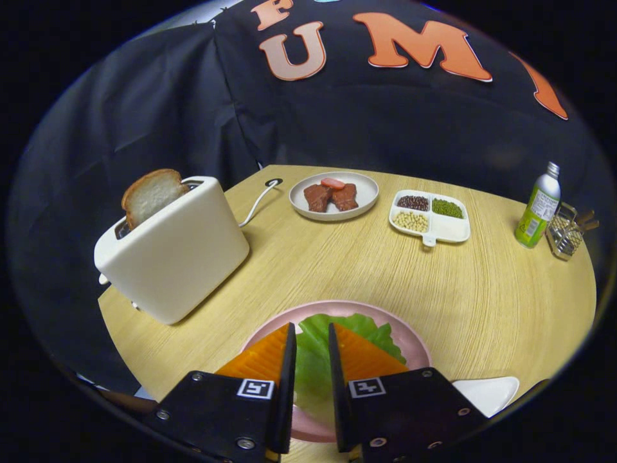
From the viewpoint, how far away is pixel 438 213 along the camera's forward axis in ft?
1.155

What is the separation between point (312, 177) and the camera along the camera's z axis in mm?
535

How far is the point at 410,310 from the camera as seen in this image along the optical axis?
22.9cm

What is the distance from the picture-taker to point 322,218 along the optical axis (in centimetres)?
40.2

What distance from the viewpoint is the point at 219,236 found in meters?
0.288

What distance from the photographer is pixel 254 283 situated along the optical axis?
0.313m

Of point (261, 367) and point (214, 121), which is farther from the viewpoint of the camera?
point (214, 121)

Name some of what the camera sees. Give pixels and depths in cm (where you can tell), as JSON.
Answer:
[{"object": "white toaster", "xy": [171, 251], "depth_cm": 22.3}, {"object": "pink plate", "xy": [409, 341], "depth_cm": 17.2}, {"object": "wooden worktop", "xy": [493, 296]}, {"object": "green bottle", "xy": [538, 209]}, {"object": "small wire basket", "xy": [567, 235]}, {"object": "white dish", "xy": [490, 392]}]

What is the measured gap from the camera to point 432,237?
0.991 ft

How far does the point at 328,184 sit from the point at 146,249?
391mm

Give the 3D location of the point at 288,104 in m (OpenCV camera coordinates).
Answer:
(-0.085, -0.610, 0.729)

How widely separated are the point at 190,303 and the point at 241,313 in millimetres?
85

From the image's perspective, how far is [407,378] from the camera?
5.8cm

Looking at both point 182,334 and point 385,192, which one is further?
point 385,192

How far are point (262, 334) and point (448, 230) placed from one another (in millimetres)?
342

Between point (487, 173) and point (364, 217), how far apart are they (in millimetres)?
451

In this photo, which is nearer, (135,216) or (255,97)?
(135,216)

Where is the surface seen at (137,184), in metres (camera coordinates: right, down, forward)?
(-0.203, -0.067, 0.182)
